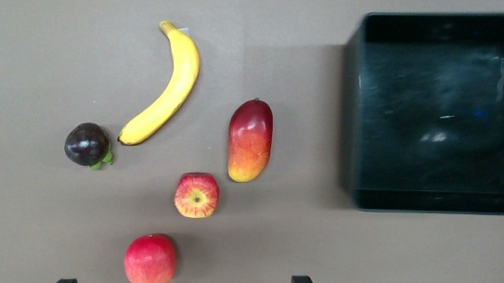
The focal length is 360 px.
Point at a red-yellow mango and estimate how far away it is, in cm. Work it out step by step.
Position in the image: (249, 140)
Endpoints: (250, 100), (250, 180)
Span in the image = 180 - 100 = 80 px
Actual span ≈ 11.4 cm
Distance = focal length · actual span / span in the image = 360 · 11.4 / 80 = 51.3 cm
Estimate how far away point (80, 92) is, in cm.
54.3
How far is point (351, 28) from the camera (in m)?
0.537
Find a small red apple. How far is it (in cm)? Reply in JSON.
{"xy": [197, 195], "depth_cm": 50.3}
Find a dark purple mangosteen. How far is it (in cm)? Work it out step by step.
Position in the image: (87, 146)
Endpoints: (64, 146), (111, 146)
Span in the image = 111 - 64 = 47 px
Actual span ≈ 6.5 cm
Distance = focal length · actual span / span in the image = 360 · 6.5 / 47 = 49.8 cm
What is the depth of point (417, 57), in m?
0.539
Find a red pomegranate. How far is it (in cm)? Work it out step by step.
Position in the image: (150, 262)
Endpoints: (123, 263), (176, 263)
Span in the image = 176 - 123 = 53 px
Actual span ≈ 7.6 cm
Distance = focal length · actual span / span in the image = 360 · 7.6 / 53 = 51.6 cm
